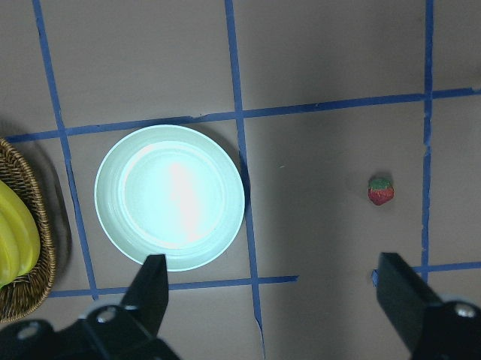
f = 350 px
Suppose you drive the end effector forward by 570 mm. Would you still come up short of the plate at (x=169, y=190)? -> no
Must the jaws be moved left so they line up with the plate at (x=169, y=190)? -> yes
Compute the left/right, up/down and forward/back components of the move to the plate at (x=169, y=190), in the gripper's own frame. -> left: 121 mm; down: 42 mm; forward: 305 mm
